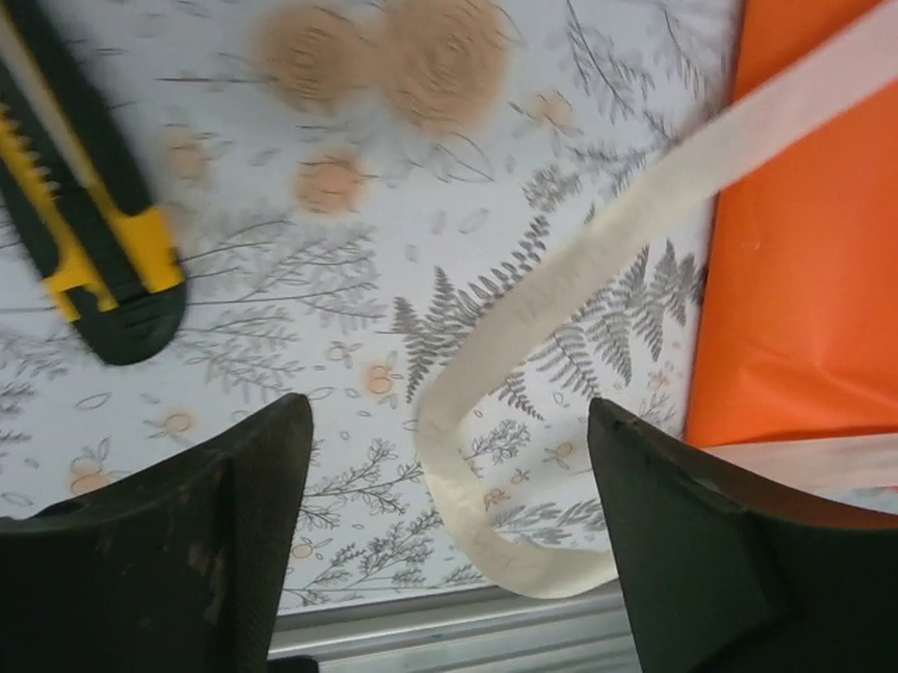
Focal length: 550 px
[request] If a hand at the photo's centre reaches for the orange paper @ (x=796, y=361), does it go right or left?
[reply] Right
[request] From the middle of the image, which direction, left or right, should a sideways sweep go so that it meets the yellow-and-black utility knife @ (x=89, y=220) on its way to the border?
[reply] Left
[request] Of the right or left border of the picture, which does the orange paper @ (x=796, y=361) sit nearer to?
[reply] Right
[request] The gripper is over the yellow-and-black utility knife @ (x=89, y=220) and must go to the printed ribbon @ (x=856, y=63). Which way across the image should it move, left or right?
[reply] Right
